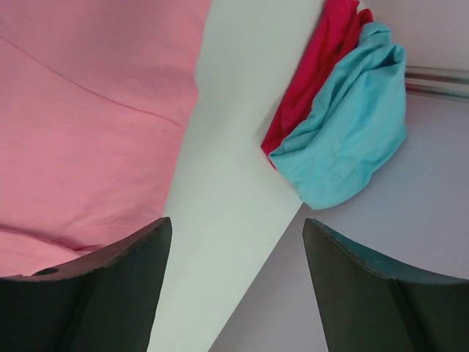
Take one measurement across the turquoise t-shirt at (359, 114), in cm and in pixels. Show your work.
Actual size ≈ 18.4 cm
Edge pixels: (300, 196), (404, 54)
Size in the image = √((404 - 300)² + (196 - 54)²) = 176 px
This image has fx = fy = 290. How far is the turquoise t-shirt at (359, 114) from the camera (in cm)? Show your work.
Distance = focal length · actual size / size in the image = 290 · 18.4 / 176 = 30.3 cm
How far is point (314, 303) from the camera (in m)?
0.408
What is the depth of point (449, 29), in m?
0.316
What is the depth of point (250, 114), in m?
0.319
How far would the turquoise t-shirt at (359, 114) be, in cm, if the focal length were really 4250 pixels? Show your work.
Distance = focal length · actual size / size in the image = 4250 · 18.4 / 176 = 444.3 cm
